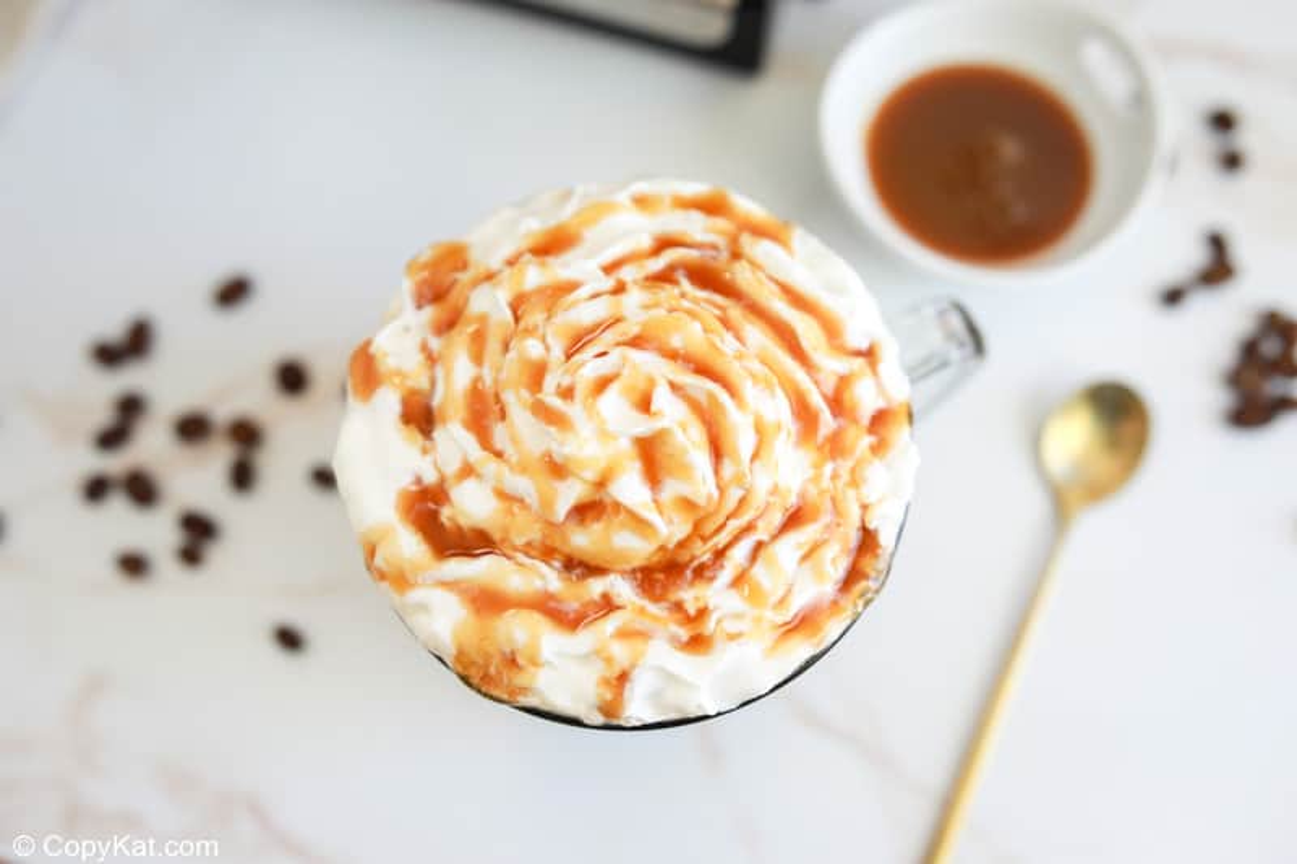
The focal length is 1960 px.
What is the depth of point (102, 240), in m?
0.439
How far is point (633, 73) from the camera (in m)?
0.446
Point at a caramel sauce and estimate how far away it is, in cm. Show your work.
Position in the image: (980, 162)
Edges: (868, 130), (1088, 195)
Apparent span = sqrt((1088 - 868)**2 + (195 - 130)**2) = 229 px
Real span ~ 5.0 cm
Depth = focal length * real span / apparent span = 1960 * 5.0 / 229 = 42.8 cm
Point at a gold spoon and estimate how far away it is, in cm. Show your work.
Position in the image: (1075, 483)
Edges: (936, 863), (1117, 386)
Apparent span = sqrt((1117 - 936)**2 + (863 - 386)**2) = 510 px
Real span ~ 10.9 cm
Depth = focal length * real span / apparent span = 1960 * 10.9 / 510 = 41.9 cm
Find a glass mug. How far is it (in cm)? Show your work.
Position in the image: (933, 376)
Edges: (621, 727), (971, 318)
Apparent span = sqrt((971 - 621)**2 + (727 - 318)**2) = 538 px
Real span ~ 10.7 cm
Depth = focal length * real span / apparent span = 1960 * 10.7 / 538 = 39.0 cm
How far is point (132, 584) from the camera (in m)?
0.417
